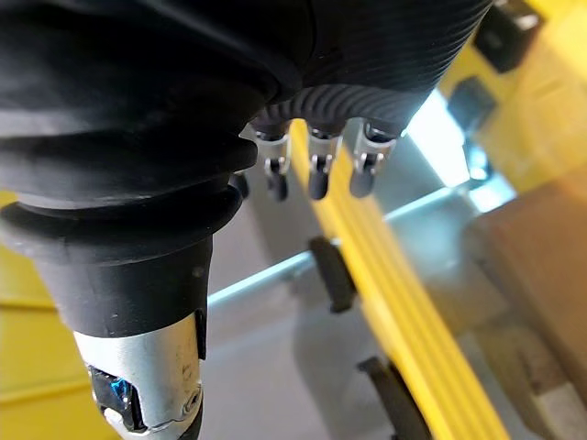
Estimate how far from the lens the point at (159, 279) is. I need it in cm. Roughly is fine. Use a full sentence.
The distance between the camera and the point at (159, 279) comes out to 6 cm.
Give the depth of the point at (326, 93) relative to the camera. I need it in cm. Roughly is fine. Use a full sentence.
Looking through the camera, the point at (326, 93) is about 7 cm away.
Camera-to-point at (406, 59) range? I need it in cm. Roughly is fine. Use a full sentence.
As far as I can tell, the point at (406, 59) is 6 cm from the camera.
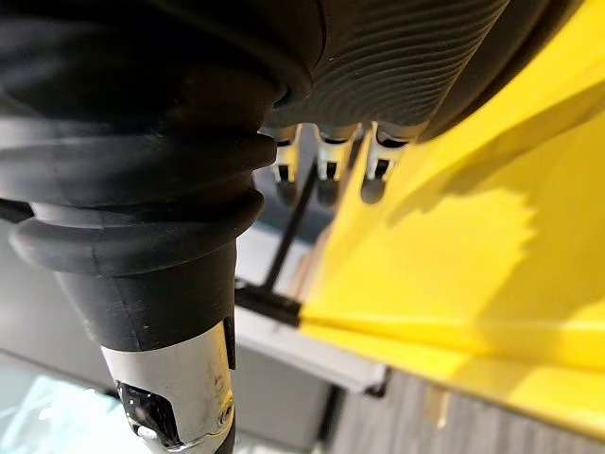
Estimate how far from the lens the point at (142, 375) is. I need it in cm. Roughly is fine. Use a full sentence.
The distance between the camera and the point at (142, 375) comes out to 7 cm.
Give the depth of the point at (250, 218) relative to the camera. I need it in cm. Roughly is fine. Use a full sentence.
Looking through the camera, the point at (250, 218) is about 6 cm away.
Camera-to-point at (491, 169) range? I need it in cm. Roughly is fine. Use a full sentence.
As far as I can tell, the point at (491, 169) is 13 cm from the camera.
